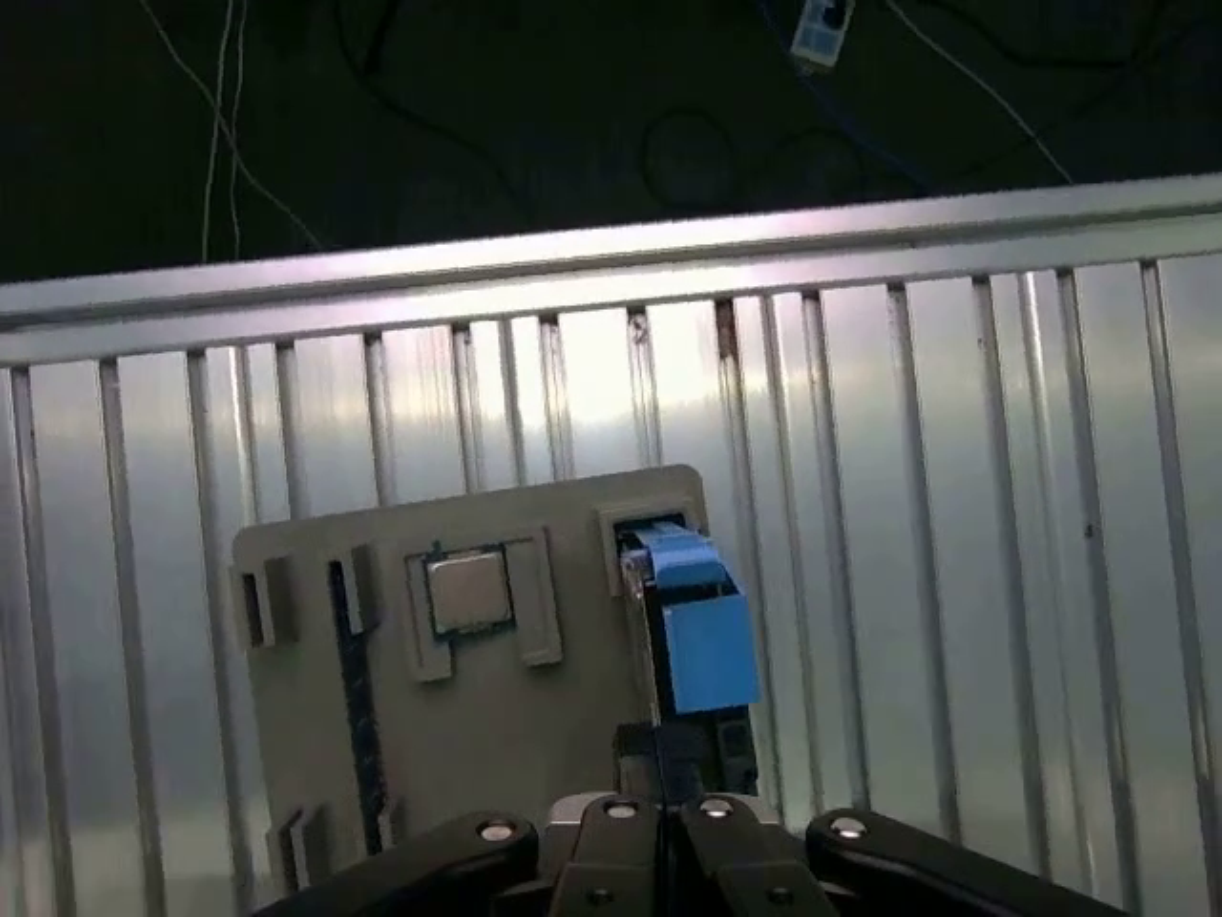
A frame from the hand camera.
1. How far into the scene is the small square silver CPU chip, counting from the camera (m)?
0.321 m
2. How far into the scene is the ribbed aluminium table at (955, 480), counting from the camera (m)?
0.347 m
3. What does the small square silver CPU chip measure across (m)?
0.033 m
